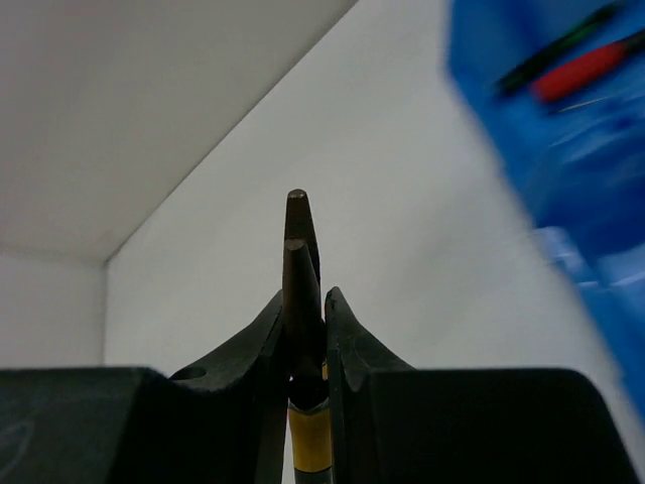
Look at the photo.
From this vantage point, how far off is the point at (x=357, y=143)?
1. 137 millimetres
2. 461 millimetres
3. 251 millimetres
2. 461 millimetres
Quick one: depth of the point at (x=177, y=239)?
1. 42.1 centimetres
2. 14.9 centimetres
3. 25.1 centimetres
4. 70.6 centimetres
4. 70.6 centimetres
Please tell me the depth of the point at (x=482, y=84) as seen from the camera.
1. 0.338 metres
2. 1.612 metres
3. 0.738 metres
1. 0.338 metres
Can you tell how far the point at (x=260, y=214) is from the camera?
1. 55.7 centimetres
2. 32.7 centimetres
1. 55.7 centimetres
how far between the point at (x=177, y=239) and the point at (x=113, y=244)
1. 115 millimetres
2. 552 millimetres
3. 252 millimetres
3. 252 millimetres
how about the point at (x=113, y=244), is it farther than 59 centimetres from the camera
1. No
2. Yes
2. Yes
